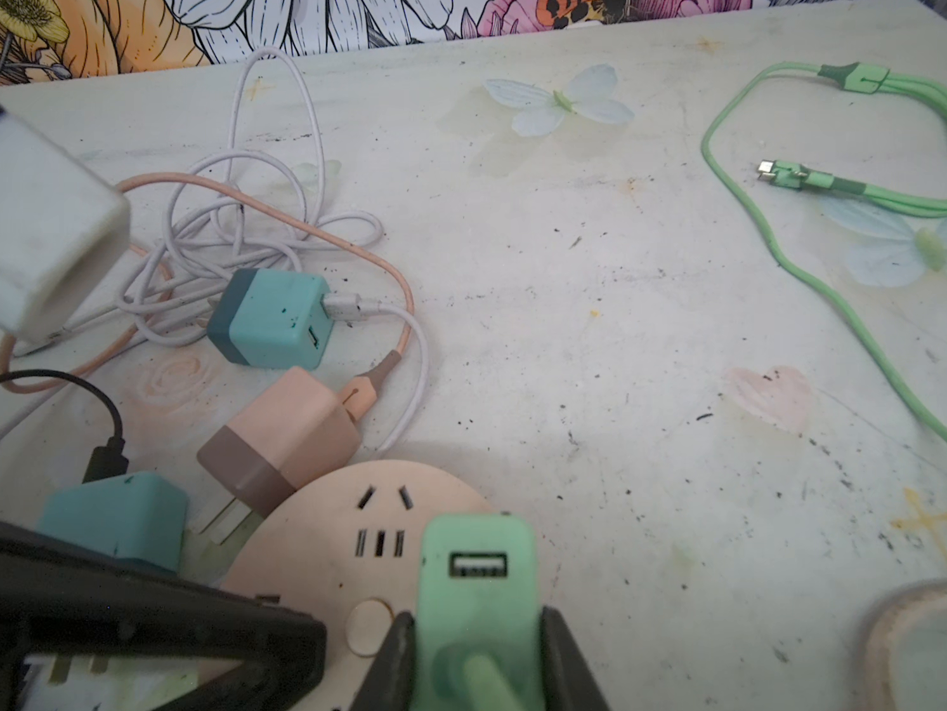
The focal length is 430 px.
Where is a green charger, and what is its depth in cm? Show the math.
Position in the image: (454, 664)
Endpoints: (415, 632), (540, 632)
Apparent size = 540 - 415 = 125 px
Actual size ~ 2.5 cm
Distance from the camera = focal length * actual size / apparent size = 430 * 2.5 / 125 = 8.6 cm
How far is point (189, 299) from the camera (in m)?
0.226
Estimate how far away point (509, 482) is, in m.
0.177
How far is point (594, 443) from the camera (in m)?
0.184
